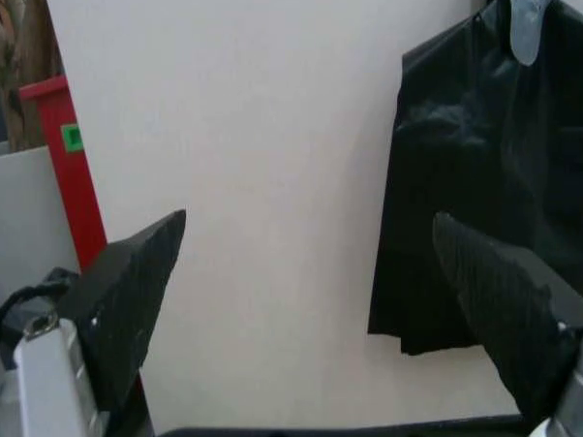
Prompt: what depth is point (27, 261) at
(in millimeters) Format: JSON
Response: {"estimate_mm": 681}

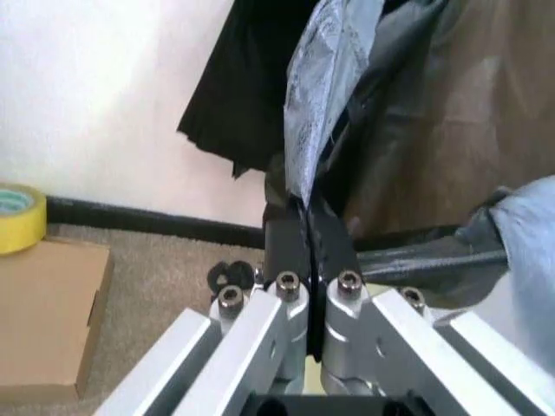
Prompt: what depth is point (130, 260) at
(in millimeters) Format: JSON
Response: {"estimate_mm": 577}

